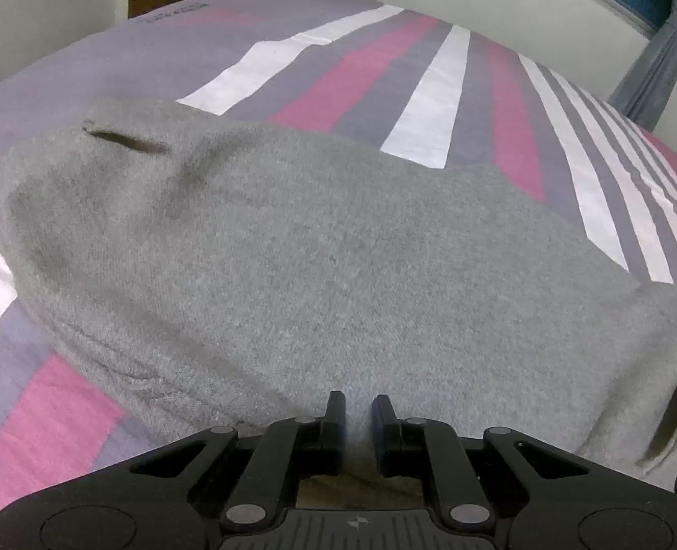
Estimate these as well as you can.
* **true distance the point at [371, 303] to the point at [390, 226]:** 5.6 cm.
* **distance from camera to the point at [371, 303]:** 18.2 cm.
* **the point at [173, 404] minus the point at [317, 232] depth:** -7.3 cm.
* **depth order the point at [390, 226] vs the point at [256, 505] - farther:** The point at [390, 226].
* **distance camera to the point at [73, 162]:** 15.3 cm.
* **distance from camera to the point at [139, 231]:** 16.2 cm.
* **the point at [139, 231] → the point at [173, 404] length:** 8.4 cm.
